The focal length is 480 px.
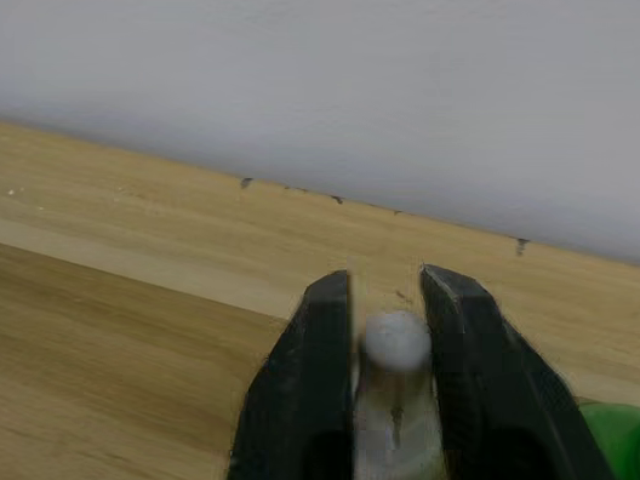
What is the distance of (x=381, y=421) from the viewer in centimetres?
9.2

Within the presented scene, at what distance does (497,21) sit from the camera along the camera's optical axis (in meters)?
0.207

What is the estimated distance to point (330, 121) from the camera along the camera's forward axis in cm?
26.0

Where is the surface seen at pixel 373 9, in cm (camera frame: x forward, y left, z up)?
(22.1, -2.5, 11.0)

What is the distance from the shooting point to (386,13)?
22.1 centimetres

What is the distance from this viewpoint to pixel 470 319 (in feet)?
0.242

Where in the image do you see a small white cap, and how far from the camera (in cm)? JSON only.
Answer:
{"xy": [390, 412], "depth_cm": 9.0}

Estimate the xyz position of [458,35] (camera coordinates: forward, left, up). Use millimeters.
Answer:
(216, -65, 96)

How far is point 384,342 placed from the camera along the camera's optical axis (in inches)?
3.28

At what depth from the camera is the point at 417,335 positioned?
0.276 feet

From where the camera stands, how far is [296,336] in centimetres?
7.3

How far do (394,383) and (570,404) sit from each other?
0.030m
